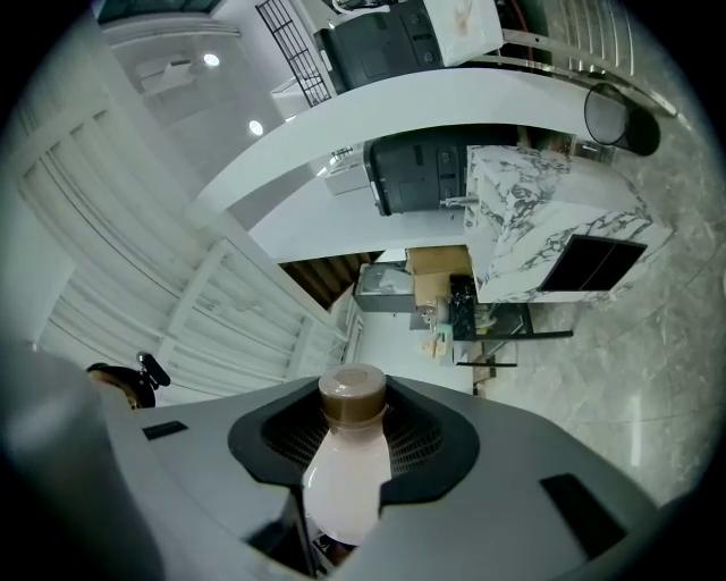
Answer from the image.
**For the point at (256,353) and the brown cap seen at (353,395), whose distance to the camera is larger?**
The point at (256,353).

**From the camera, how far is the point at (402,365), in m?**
3.44 meters.

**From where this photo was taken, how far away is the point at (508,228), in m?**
0.34 meters.

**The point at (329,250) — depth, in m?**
1.58 meters.

